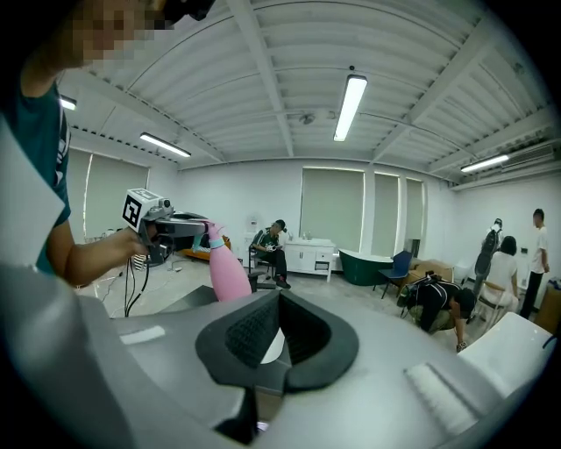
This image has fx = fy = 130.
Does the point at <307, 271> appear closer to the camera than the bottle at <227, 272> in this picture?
no
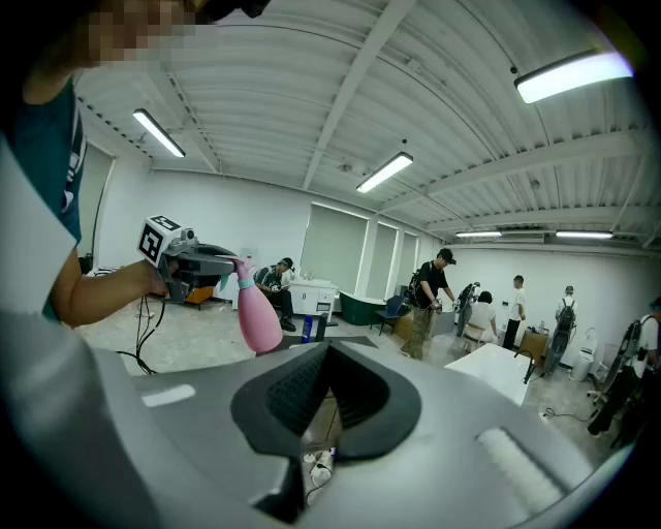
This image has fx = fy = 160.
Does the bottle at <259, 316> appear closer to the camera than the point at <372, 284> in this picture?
yes
